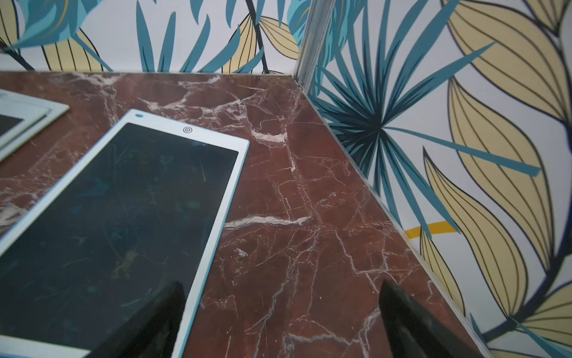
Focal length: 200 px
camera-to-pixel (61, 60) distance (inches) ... 14
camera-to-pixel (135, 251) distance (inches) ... 8
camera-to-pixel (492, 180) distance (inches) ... 9
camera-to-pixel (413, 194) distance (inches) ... 13
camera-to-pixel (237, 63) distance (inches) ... 19
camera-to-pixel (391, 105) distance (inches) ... 13
